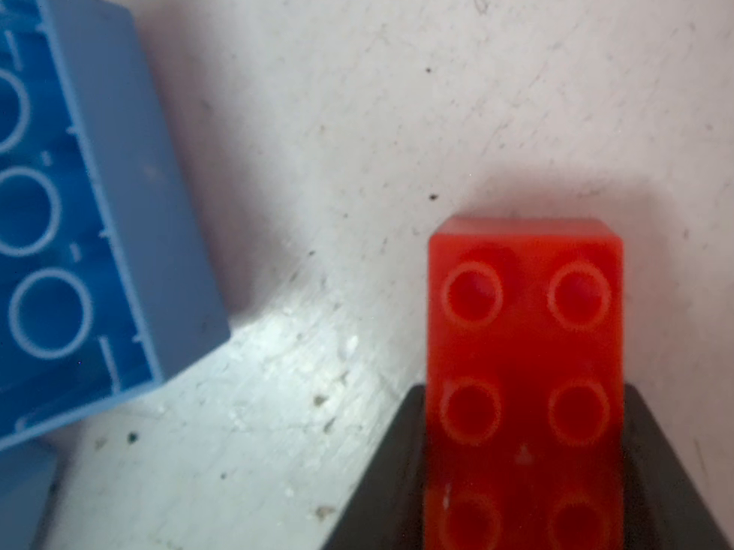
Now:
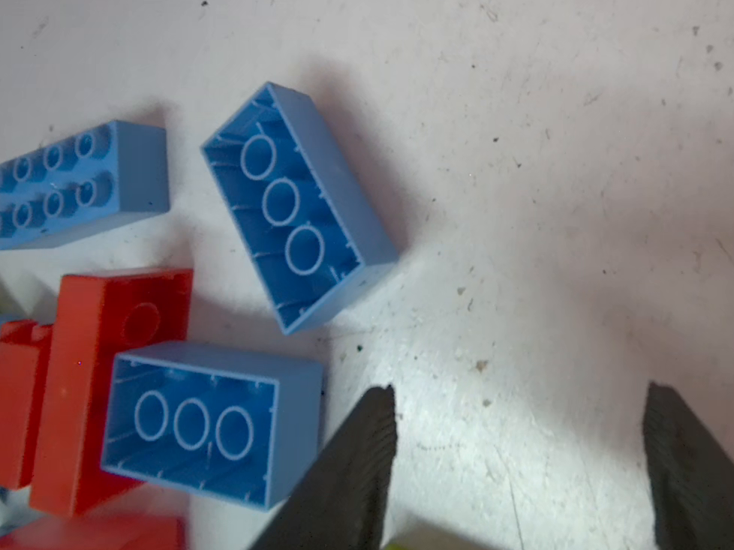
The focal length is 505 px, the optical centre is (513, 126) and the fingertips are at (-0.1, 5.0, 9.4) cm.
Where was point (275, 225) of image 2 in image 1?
out of view
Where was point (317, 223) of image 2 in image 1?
[89, 266]
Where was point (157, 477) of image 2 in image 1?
out of view
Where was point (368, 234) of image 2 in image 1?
[178, 310]
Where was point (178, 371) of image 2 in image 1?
out of view
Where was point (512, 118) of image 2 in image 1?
[466, 174]
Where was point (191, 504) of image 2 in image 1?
out of view
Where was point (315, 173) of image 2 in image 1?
[99, 188]
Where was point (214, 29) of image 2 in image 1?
out of view
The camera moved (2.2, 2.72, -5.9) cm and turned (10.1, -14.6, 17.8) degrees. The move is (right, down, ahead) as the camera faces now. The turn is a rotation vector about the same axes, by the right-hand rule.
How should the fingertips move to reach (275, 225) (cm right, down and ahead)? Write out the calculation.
In image 1: out of view, so can't triangulate
Estimated depth ≈ 16.2 cm
Right of the camera ≈ -7.6 cm
Down from the camera ≈ 3.0 cm
From the fingertips = (right, down, depth) − fingertips = (-7.6, 3.0, 16.2) − (-0.1, 5.0, 9.4) = (-7.5, -2.0, 6.8) cm
Between the fingers? no
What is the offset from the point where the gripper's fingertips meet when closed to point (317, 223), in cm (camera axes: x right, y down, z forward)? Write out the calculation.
In image 1: (89, 266)
Lens distortion: small
Without the rotation = (89, 266) rotated by (-10.1, 14.6, -17.8) degrees = (316, 436)
Disparity in y = 436 − 223 = 213 px
Pixels from centre = 436 − 126 = 310 px
Depth = (focal length × move down − pixels from centre × move ahead) ÷ disparity = (505 × 2.72 − 310 × (-5.9)) ÷ 213 = (1373.6 − (-1829)) ÷ 213 = 3202.6 ÷ 213 = 15.0 cm
Right of the camera ≈ -5.8 cm
Down from the camera ≈ 2.7 cm
From the fingertips = (right, down, depth) − fingertips = (-5.8, 2.7, 15.0) − (-0.1, 5.0, 9.4) = (-5.7, -2.3, 5.6) cm
Between the fingers? no
